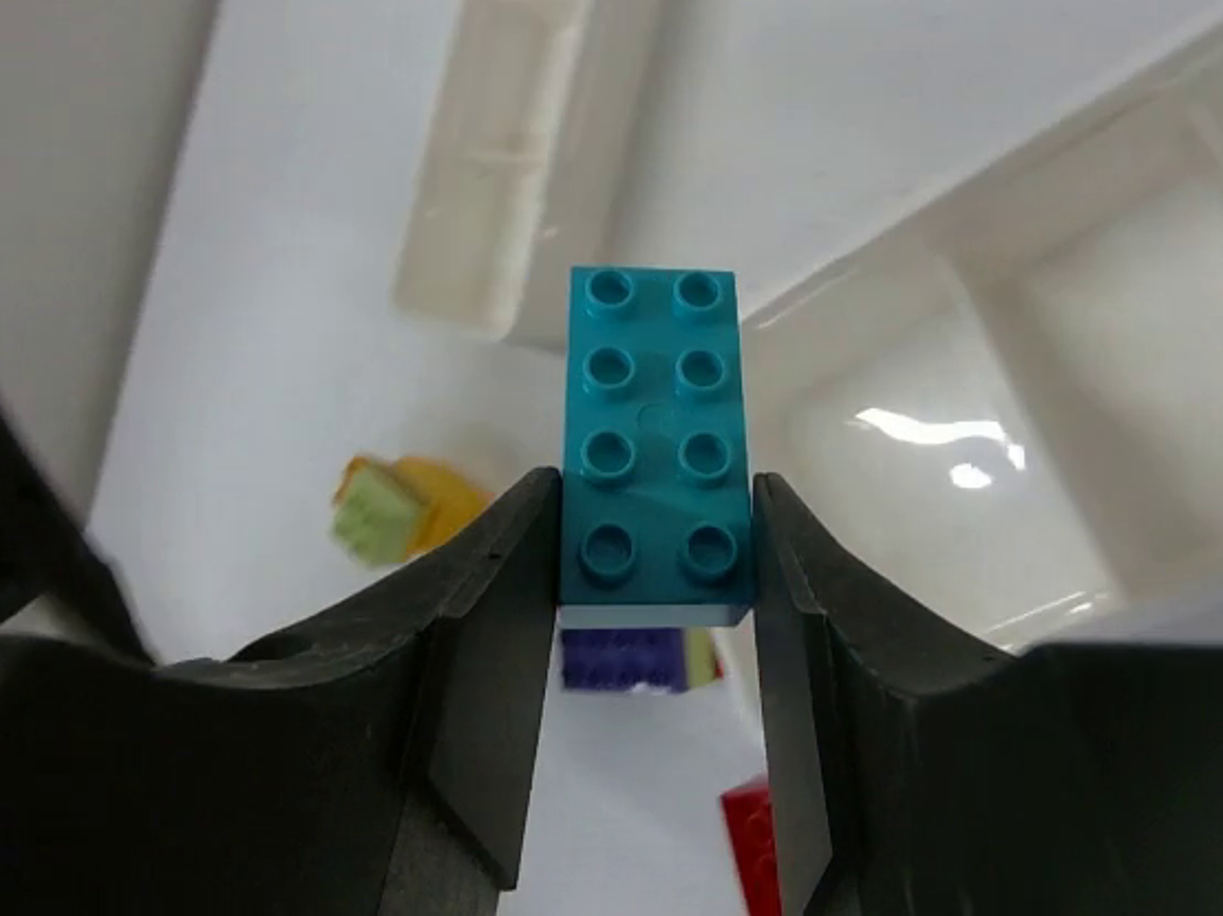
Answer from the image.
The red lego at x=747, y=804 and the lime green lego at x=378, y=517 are twenty-two centimetres apart.
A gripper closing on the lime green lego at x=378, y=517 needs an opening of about four centimetres.
